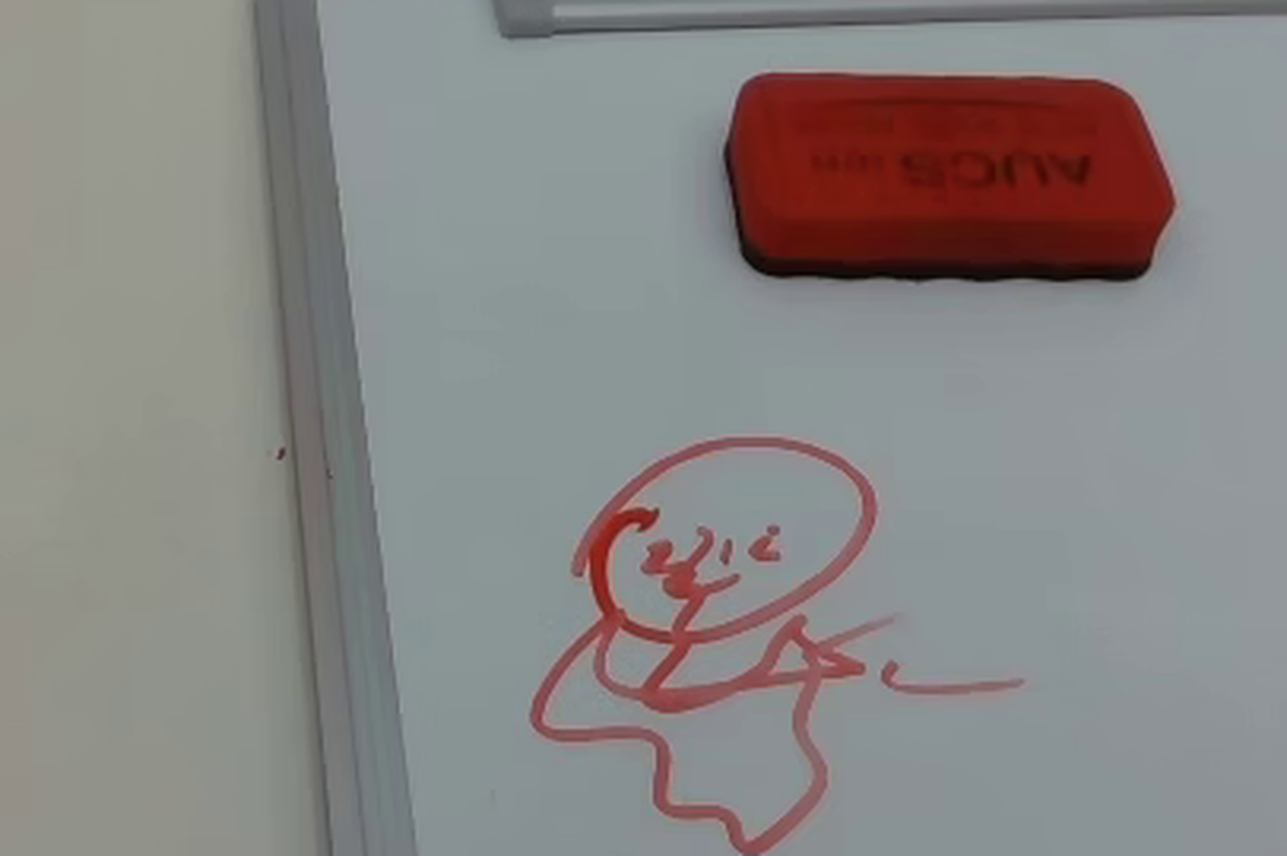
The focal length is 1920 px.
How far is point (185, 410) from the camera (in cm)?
45.0
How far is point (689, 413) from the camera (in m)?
0.46
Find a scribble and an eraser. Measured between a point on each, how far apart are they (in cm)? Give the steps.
Scribble: at (686, 607), depth ≈ 42.1 cm
Eraser: at (990, 179), depth ≈ 49.4 cm
Difference across the image ≈ 13.7 cm
Depth difference = 49.4 − 42.1 = 7.3 cm
Distance = √(difference across the image² + depth difference²) = √(13.7² + 7.3²) = 15.5 cm
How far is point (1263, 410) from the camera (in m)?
0.47
